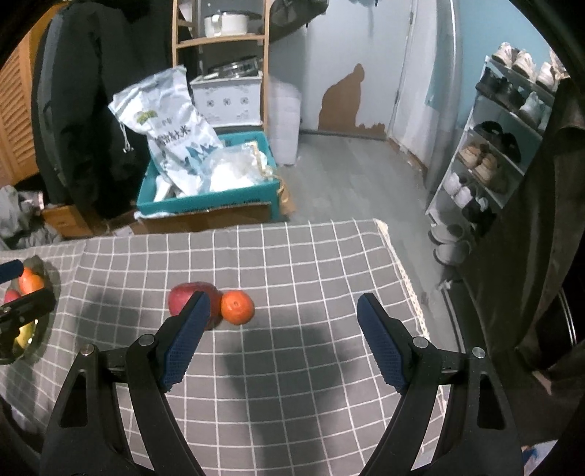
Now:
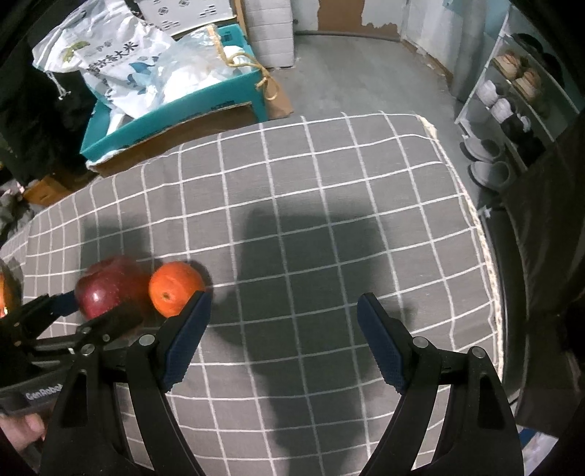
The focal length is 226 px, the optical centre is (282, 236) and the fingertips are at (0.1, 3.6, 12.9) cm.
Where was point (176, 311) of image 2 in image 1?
[239, 313]
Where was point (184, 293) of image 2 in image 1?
[246, 303]
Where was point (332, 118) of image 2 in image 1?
[324, 223]
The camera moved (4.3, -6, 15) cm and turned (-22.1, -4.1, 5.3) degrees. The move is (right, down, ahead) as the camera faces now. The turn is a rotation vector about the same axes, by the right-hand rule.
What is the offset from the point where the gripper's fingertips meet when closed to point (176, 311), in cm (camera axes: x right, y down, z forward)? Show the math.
Match in image 1: (239, 313)
Lens distortion: significant, but it mostly cancels in the depth
Without the rotation = (239, 313) rotated by (22.1, 4.1, -5.3) degrees = (260, 225)
Parallax in y = 225 − 311 = -86 px
Pixels from centre = 225 − 236 = -11 px
Depth = (focal length × move down − pixels from centre × move ahead) ÷ parallax = (226 × (-6) − (-11) × 15) ÷ (-86) = (-1356 − (-165)) ÷ (-86) = -1191 ÷ (-86) = 13.8 cm
Right of the camera ≈ -7.4 cm
Down from the camera ≈ 5.1 cm
Offset = (right, down, depth) − fingertips = (-7.4, 5.1, 13.8) − (0.1, 3.6, 12.9) = (-7.5, 1.5, 0.9) cm
If I closed now, would that point be between the fingertips? no
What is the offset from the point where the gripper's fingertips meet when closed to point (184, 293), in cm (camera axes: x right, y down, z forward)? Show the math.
Match in image 1: (246, 303)
Lens distortion: small
Without the rotation = (246, 303) rotated by (22.1, 4.1, -5.3) degrees = (266, 216)
Parallax in x = 266 − 184 = 82 px
Pixels from centre = 266 − 282 = -16 px
Depth = (focal length × move right − pixels from centre × move ahead) ÷ parallax = (226 × 4.3 − (-16) × 15) ÷ 82 = (971.8 − (-240)) ÷ 82 = 1211.8 ÷ 82 = 14.8 cm
Right of the camera ≈ -7.1 cm
Down from the camera ≈ 4.0 cm
Offset = (right, down, depth) − fingertips = (-7.1, 4.0, 14.8) − (0.1, 3.6, 12.9) = (-7.2, 0.4, 1.9) cm
If I closed now, would that point be between the fingertips? no
